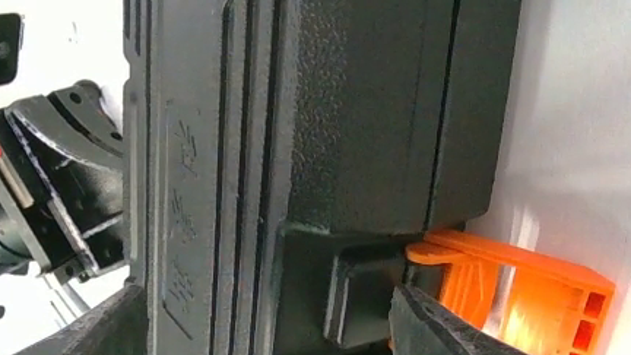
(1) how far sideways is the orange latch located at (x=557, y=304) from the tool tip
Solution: 3 inches right
